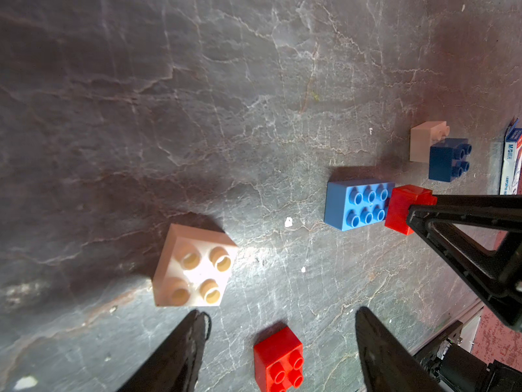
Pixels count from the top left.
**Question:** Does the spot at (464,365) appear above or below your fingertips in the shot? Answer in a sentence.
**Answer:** In the shot, the spot at (464,365) is below the fingertips.

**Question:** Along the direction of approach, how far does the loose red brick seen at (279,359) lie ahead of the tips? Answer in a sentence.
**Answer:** Ignoring sideways offset, the loose red brick seen at (279,359) is ahead of the fingertips along the gripper's axis by 26 mm.

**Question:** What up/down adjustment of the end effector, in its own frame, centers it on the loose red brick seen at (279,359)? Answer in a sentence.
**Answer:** The up/down move of the end effector in its own frame that lines it up with the loose red brick seen at (279,359) is 77 mm down.

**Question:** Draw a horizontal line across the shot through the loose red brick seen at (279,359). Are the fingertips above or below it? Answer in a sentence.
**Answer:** The fingertips appear above the loose red brick seen at (279,359) in the shot.

